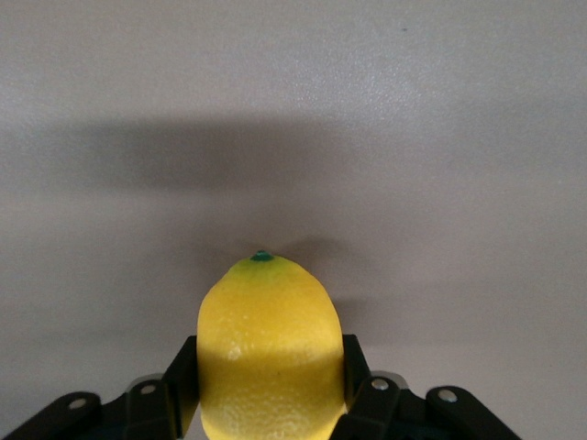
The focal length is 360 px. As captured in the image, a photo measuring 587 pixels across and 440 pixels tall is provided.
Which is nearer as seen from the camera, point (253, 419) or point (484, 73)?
point (253, 419)

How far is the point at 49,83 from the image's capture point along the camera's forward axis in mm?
142

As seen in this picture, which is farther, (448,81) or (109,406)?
(448,81)

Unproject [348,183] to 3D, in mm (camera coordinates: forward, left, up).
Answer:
(156, -23, 17)

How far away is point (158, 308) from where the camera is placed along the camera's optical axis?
0.562 ft

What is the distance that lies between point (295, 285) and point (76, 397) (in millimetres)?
79

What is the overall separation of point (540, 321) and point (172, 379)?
0.17 m

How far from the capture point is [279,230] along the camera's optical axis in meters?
0.16

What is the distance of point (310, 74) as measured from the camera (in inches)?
5.63

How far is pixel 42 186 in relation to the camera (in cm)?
15.3

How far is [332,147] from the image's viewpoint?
151 mm

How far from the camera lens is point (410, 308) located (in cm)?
17.4

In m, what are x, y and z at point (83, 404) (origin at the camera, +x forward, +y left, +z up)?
(0.103, 0.062, -0.054)

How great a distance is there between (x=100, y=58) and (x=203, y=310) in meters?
0.11

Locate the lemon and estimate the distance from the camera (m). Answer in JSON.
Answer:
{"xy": [269, 339], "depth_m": 0.124}

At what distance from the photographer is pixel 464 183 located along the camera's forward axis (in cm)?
15.7

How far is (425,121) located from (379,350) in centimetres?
11.3

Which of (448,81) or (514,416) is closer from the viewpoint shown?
(448,81)
